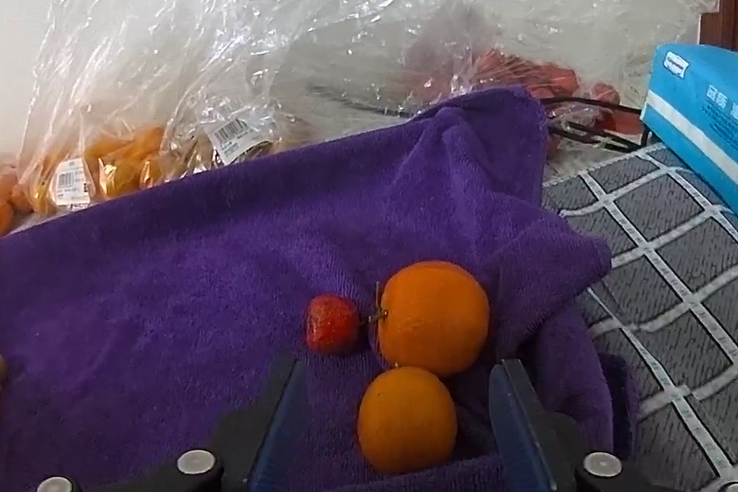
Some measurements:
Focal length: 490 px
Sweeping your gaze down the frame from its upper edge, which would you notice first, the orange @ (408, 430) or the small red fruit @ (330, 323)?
the small red fruit

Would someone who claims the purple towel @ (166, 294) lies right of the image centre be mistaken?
yes

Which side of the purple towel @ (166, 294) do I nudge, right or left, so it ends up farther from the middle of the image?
right

